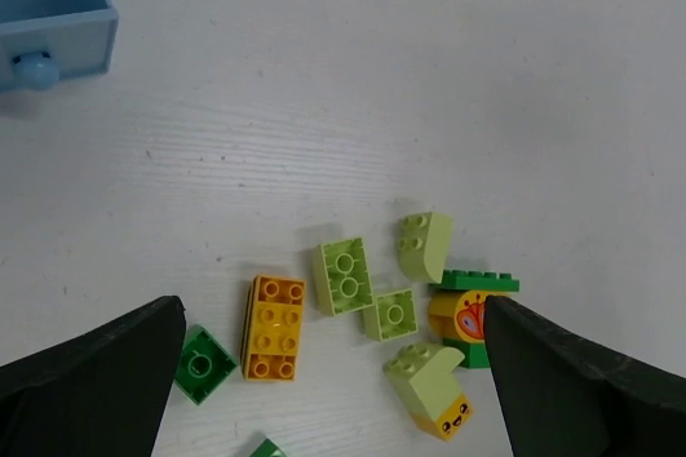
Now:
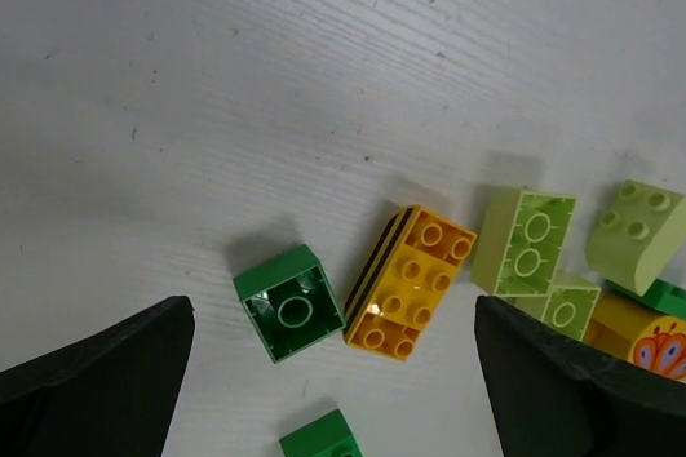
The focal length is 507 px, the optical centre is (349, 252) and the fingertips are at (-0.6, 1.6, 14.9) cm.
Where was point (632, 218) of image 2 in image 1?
[412, 237]
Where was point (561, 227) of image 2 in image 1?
[361, 258]
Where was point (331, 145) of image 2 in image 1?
[192, 258]
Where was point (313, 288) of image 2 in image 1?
[206, 346]
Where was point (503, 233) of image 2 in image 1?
[322, 274]
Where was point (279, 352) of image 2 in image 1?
[199, 396]
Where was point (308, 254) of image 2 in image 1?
[198, 328]
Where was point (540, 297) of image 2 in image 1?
[369, 307]
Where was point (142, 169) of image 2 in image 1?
[75, 310]
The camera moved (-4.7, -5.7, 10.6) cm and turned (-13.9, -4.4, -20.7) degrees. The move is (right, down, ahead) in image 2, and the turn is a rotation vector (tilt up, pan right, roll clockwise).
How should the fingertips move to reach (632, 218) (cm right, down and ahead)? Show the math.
In image 1: (412, 237)
Lens distortion: small
Corrected for the turn = (412, 237) rotated by (13.9, 4.4, 20.7) degrees = (478, 144)
Shift in x = 478 - 632 = -154 px
Pixels from centre = 478 - 349 = 129 px
Depth = (focal length * move right - pixels from centre * move ahead) / shift = (507 * (-4.7) - 129 * 10.6) / (-154) = (-2382.9 - 1367.4) / (-154) = -3750.3 / (-154) = 24.4 cm
Right of the camera = (x - centre x) * depth / focal length = (632 - 349) * 24.4 / 507 = 13.6 cm
Down from the camera = (y - centre y) * depth / focal length = (218 - 252) * 24.4 / 507 = -1.6 cm
Offset = (right, down, depth) - fingertips = (13.6, -1.6, 24.4) - (-0.6, 1.6, 14.9) = (14.2, -3.2, 9.5) cm
Would the fingertips close on that exact spot? no
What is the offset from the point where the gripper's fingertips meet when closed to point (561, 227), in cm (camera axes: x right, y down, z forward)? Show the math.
In image 1: (361, 258)
Lens distortion: small
Corrected for the turn = (361, 258) rotated by (13.9, 4.4, 20.7) degrees = (420, 147)
Shift in x = 420 - 561 = -141 px
Pixels from centre = 420 - 349 = 71 px
Depth = (focal length * move right - pixels from centre * move ahead) / shift = (507 * (-4.7) - 71 * 10.6) / (-141) = (-2382.9 - 752.6) / (-141) = -3135.5 / (-141) = 22.2 cm
Right of the camera = (x - centre x) * depth / focal length = (561 - 349) * 22.2 / 507 = 9.3 cm
Down from the camera = (y - centre y) * depth / focal length = (227 - 252) * 22.2 / 507 = -1.1 cm
Offset = (right, down, depth) - fingertips = (9.3, -1.1, 22.2) - (-0.6, 1.6, 14.9) = (9.9, -2.7, 7.3) cm
Would the fingertips close on that exact spot? no
